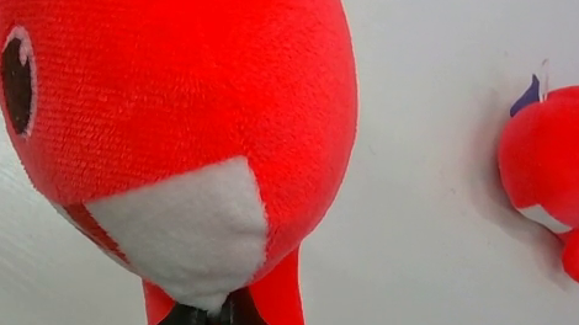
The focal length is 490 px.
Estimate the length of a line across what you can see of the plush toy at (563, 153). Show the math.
True span ≈ 14.8 cm
Edge pixels: (563, 89), (563, 266)
Span in the image = 266 - 89 = 177 px
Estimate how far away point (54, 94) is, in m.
0.092
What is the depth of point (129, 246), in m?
0.101
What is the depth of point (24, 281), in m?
0.341
